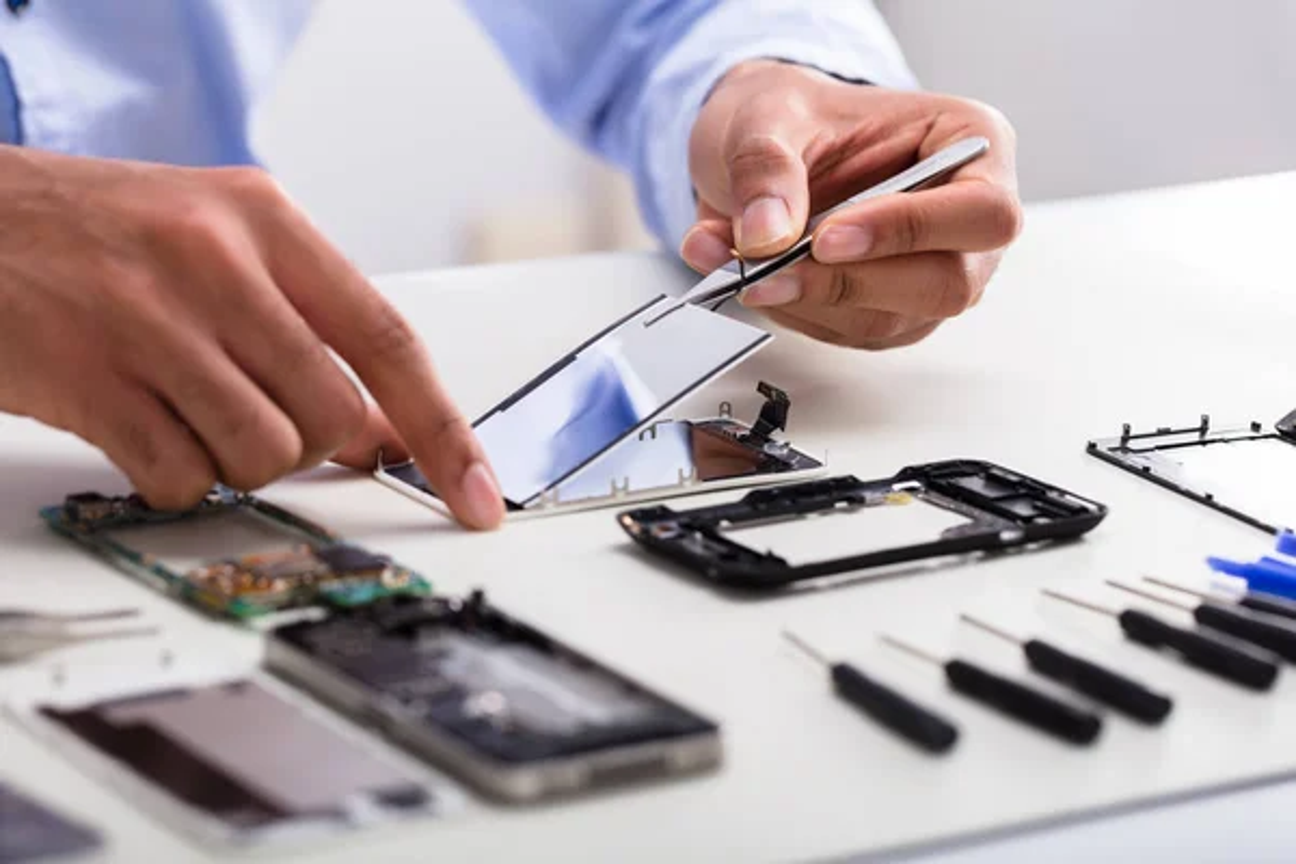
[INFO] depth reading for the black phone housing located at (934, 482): 78 cm
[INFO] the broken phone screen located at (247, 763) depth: 58 cm
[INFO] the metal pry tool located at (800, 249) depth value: 88 cm
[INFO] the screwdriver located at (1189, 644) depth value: 66 cm
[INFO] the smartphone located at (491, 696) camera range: 60 cm
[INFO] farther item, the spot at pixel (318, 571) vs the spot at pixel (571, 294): The spot at pixel (571, 294)
